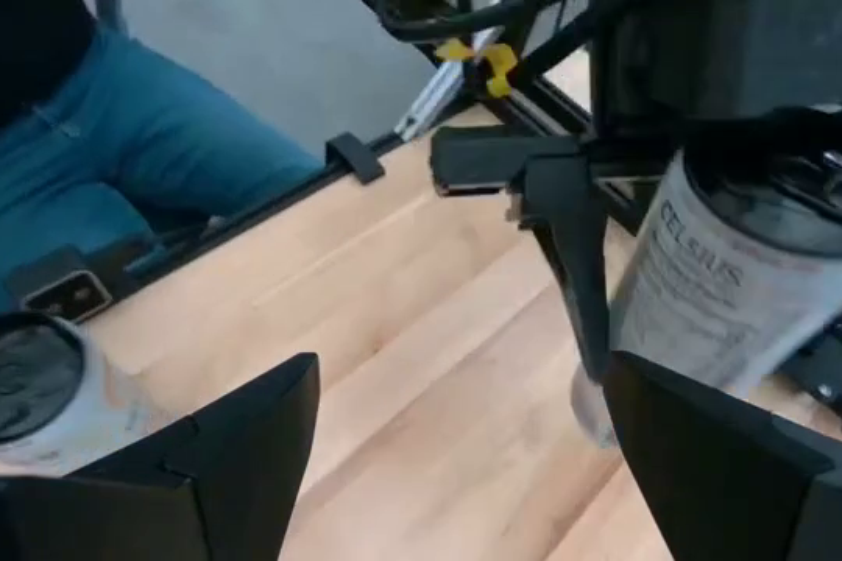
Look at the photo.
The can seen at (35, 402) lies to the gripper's left.
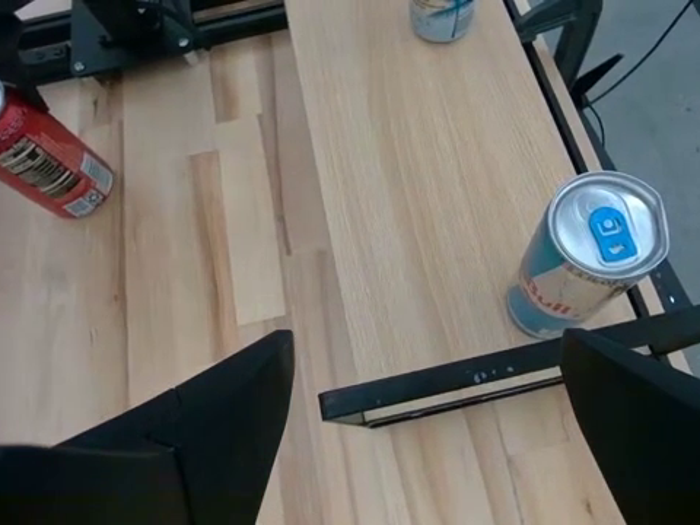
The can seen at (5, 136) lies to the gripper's left.
